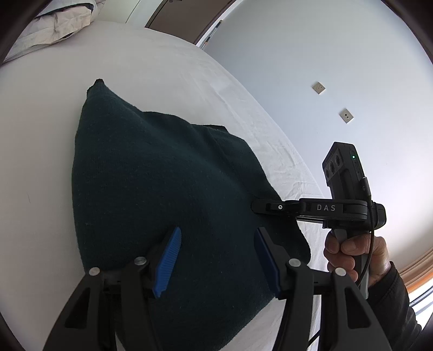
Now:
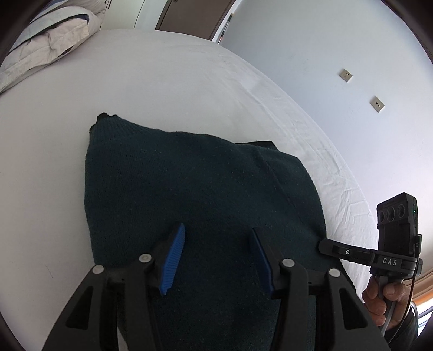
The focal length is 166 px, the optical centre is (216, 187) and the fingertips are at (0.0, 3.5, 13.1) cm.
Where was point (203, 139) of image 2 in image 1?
[166, 117]
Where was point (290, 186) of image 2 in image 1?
[234, 157]
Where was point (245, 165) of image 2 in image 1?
[197, 139]
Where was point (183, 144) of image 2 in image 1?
[151, 120]
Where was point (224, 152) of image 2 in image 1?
[182, 128]
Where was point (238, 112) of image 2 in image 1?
[203, 106]
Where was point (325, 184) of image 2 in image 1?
[276, 172]
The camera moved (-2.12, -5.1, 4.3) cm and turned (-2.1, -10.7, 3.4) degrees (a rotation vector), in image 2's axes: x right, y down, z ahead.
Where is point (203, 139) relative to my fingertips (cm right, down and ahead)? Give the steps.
In image 1: (166, 117)
Lens distortion: too large to triangulate
Estimated depth ≈ 15.7 cm
Right of the camera = (x - centre x) * depth / focal length = (203 - 216) * 15.7 / 166 = -1.2 cm
Down from the camera = (y - centre y) * depth / focal length = (139 - 187) * 15.7 / 166 = -4.5 cm
Offset = (right, down, depth) - fingertips = (-1.2, -4.5, 15.7) - (0.0, 3.5, 13.1) = (-1.2, -8.0, 2.6) cm
Between the fingers? no
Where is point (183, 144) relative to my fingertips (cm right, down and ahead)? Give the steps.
In image 1: (151, 120)
Lens distortion: too large to triangulate
Estimated depth ≈ 14.7 cm
Right of the camera ≈ -3.0 cm
Down from the camera ≈ -4.0 cm
Offset = (right, down, depth) - fingertips = (-3.0, -4.0, 14.7) - (0.0, 3.5, 13.1) = (-3.0, -7.5, 1.6) cm
Between the fingers? no
